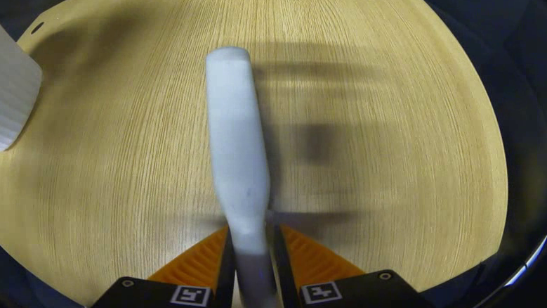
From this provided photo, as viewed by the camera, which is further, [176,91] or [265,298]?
[176,91]

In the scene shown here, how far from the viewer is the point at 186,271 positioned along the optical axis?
9.2cm

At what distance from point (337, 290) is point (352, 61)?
0.245 metres

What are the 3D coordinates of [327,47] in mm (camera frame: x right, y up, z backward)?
(67, 137, -229)

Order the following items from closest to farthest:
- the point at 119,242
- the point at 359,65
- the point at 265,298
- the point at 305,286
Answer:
1. the point at 305,286
2. the point at 265,298
3. the point at 119,242
4. the point at 359,65

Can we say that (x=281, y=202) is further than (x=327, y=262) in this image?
Yes

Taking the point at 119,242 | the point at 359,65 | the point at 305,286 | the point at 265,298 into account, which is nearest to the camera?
the point at 305,286

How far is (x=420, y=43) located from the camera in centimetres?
24.5

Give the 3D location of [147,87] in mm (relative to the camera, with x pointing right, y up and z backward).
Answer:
(-137, 80, -207)

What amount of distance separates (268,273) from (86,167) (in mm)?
217

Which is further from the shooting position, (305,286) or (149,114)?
(149,114)

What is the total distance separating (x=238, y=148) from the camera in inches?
5.29

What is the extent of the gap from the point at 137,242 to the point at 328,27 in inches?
13.66

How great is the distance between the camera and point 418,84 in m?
0.224

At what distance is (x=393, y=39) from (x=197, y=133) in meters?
0.289

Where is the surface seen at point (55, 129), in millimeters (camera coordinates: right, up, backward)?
(-283, 26, -188)

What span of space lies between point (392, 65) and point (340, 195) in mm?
187

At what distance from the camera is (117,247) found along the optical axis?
162 mm

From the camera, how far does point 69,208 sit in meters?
0.167

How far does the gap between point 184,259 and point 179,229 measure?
0.079m

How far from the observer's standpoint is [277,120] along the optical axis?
0.666 ft

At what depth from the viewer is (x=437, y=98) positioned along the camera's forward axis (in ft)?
0.716

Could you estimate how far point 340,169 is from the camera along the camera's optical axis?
19.4 cm
